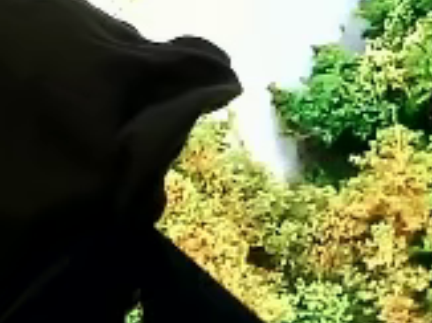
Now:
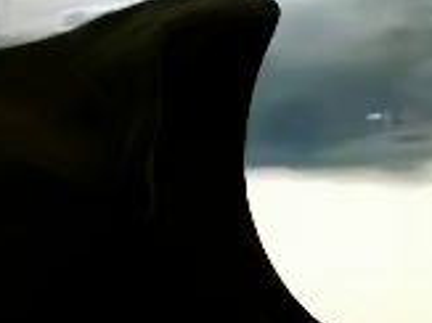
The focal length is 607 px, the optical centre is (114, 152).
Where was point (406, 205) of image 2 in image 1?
out of view
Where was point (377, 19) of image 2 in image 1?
out of view
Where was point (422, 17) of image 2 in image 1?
out of view
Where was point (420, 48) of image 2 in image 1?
out of view
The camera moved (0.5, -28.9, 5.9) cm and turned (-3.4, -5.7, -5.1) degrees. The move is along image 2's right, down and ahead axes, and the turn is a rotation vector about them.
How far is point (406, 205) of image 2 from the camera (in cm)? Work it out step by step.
In image 1: out of view, so can't triangulate
Estimated depth ~ 27.1 cm
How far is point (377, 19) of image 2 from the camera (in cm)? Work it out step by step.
In image 1: out of view, so can't triangulate
Estimated depth ~ 27.0 cm
